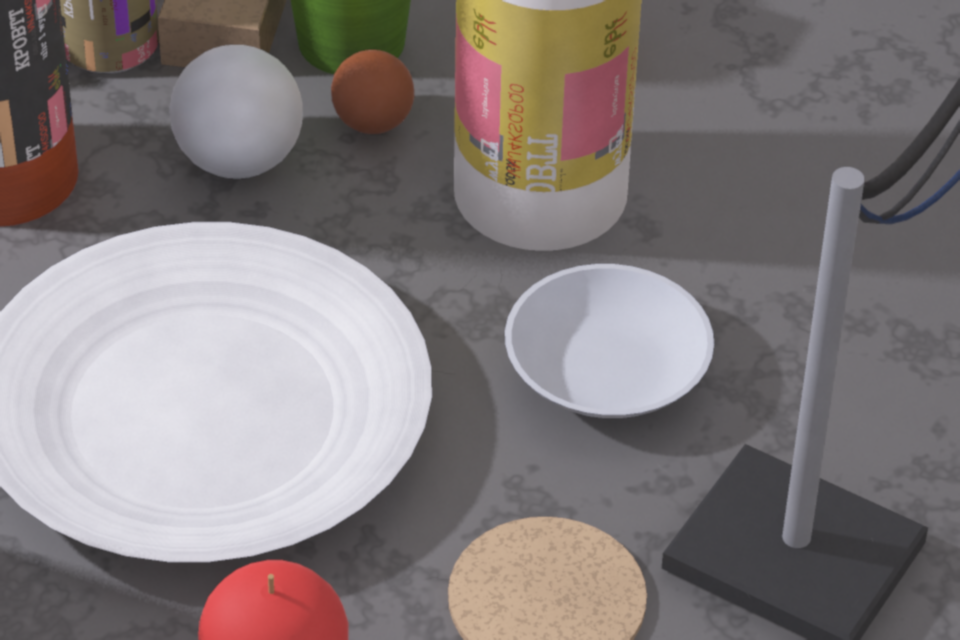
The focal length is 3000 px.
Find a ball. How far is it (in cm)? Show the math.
Location: (372, 92)
Opposite edges: (372, 50), (372, 133)
Apparent size = 133 − 50 = 83 px
True size ≈ 4.2 cm
Depth = focal length × true size / apparent size = 3000 × 4.2 / 83 = 151.8 cm
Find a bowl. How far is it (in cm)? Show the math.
Location: (609, 340)
Opposite edges: (505, 341), (712, 341)
Apparent size = 712 − 505 = 207 px
True size ≈ 9.8 cm
Depth = focal length × true size / apparent size = 3000 × 9.8 / 207 = 142.0 cm
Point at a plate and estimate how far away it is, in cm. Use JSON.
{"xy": [206, 391], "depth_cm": 141.3}
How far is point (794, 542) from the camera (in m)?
1.335
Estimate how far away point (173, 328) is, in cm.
144.1
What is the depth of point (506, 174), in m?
1.456
